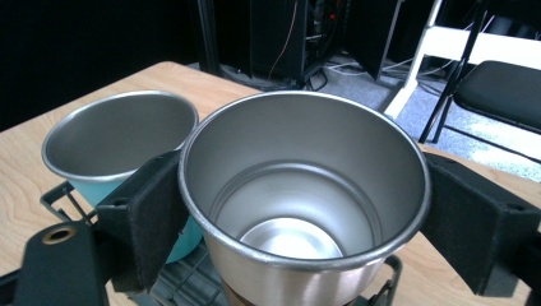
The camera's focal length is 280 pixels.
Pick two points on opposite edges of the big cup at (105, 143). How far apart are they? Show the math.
Physical size ≈ 8.4 cm
Opposite edges: (59, 175), (176, 95)
Size in pixels = √((176 − 59)² + (175 − 95)²) = 142 px
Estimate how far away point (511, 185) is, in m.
0.335
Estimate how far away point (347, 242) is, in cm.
12.4
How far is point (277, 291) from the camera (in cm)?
7.0
